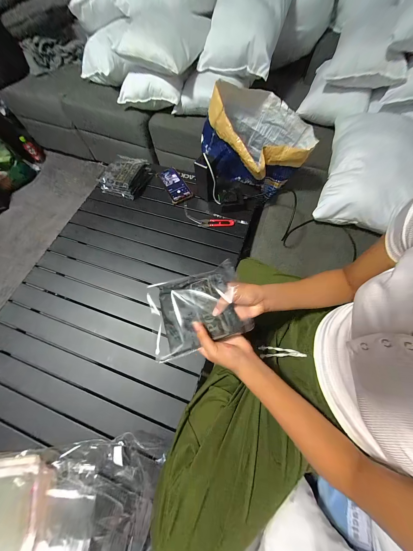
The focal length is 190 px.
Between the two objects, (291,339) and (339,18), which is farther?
(339,18)

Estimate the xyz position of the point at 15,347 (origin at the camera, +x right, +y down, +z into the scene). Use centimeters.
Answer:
(-49.9, 18.9, 48.4)

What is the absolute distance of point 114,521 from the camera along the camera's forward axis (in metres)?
0.350

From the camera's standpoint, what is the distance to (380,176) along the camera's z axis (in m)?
0.545

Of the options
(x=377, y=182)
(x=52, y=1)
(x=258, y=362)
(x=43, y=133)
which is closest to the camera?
(x=258, y=362)

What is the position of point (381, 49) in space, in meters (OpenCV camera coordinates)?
(0.715, -0.925, 0.760)

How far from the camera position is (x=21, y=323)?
0.513 meters

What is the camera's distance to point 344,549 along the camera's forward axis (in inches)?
11.72

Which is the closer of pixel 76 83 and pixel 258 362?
pixel 258 362

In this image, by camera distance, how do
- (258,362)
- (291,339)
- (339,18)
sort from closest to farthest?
(258,362) < (291,339) < (339,18)

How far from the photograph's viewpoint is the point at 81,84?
1.077 meters

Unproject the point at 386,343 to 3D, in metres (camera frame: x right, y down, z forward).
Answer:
(0.202, 0.076, 0.209)

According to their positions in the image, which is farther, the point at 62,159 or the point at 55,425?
the point at 62,159

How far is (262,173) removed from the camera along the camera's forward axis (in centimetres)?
54.4

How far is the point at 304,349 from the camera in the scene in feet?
1.206

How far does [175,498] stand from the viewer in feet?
0.917

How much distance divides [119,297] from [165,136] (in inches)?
35.15

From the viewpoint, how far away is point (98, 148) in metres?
1.248

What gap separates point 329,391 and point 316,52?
5.025 feet

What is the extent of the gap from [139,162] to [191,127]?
493mm

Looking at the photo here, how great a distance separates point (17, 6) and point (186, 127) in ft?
3.532

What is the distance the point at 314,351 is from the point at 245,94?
2.356 ft

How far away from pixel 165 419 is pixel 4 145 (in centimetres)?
182.9
